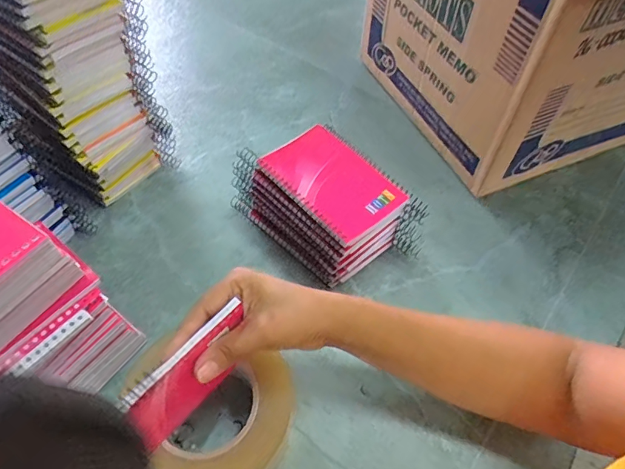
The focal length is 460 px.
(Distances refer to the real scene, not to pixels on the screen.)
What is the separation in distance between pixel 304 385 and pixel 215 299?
138 mm

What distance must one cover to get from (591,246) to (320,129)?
32.8 cm

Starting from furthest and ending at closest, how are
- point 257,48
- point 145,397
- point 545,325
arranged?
point 257,48, point 545,325, point 145,397

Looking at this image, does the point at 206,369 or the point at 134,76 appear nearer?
the point at 206,369

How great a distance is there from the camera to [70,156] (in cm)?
46.5

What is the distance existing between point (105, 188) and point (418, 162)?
365mm

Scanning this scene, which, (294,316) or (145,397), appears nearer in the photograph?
(145,397)

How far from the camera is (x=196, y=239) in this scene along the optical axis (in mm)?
502

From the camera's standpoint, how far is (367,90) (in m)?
0.661

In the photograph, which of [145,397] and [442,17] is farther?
[442,17]

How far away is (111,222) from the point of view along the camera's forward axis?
1.692ft

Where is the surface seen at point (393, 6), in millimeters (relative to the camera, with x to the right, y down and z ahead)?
(100, -279, 560)

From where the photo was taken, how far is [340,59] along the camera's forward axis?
28.39 inches

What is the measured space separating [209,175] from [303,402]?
0.956ft

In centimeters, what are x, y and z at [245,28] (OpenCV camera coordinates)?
(-11.3, -34.9, 77.7)

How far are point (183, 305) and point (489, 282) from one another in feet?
1.026

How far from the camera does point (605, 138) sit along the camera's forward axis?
21.87 inches

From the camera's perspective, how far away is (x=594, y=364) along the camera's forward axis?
0.324 meters

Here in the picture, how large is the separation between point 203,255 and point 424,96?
32.3 centimetres

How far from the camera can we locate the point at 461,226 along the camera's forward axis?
51.1 cm

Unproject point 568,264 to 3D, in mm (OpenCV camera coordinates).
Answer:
(277, 32, 495)

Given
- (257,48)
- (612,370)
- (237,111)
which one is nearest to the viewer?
(612,370)

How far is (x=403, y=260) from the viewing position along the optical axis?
48.7 centimetres
